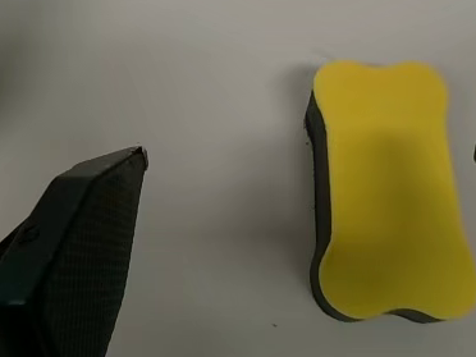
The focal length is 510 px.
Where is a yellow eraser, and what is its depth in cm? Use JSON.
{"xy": [392, 188], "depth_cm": 13.4}
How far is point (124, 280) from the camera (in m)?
0.092
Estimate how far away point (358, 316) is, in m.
0.121
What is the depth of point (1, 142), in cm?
14.9
